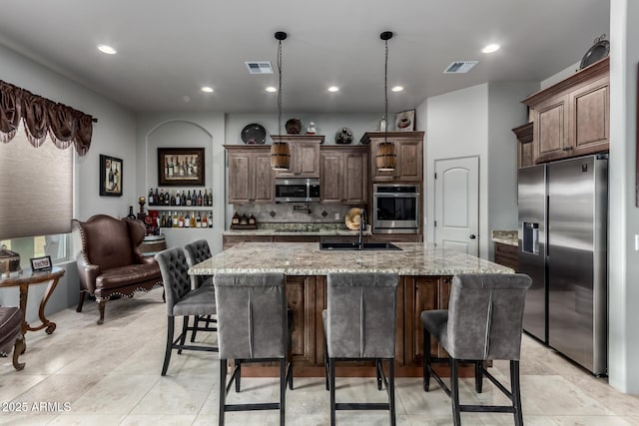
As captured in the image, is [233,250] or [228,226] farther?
[228,226]

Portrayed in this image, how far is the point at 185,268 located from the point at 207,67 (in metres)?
2.40

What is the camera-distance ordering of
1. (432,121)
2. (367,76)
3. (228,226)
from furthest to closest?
(228,226) → (432,121) → (367,76)

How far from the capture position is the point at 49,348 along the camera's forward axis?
3012 mm

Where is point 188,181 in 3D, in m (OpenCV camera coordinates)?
(-2.27, -0.55, 5.71)

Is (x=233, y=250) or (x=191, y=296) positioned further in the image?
(x=233, y=250)

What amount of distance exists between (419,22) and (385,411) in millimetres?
3081

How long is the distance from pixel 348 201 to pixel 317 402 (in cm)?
361

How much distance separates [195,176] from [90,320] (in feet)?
9.00

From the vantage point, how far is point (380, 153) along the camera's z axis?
300cm

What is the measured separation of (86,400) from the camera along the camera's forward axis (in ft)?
7.25

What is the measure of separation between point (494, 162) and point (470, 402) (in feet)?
10.3

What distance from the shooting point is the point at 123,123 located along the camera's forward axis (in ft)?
17.5

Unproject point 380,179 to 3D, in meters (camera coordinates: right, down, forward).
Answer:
(0.95, -0.52, 5.10)

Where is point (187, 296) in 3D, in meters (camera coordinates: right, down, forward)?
(-1.02, 0.65, 2.56)

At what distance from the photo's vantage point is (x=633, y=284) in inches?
89.6

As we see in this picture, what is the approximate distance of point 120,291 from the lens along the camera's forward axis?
380 centimetres

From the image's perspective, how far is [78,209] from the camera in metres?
4.31

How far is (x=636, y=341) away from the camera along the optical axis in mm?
2285

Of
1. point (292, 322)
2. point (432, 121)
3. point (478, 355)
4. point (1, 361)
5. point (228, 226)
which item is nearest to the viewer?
point (478, 355)

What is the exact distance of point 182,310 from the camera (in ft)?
7.97

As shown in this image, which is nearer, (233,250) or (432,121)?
(233,250)

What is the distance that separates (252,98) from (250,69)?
107cm
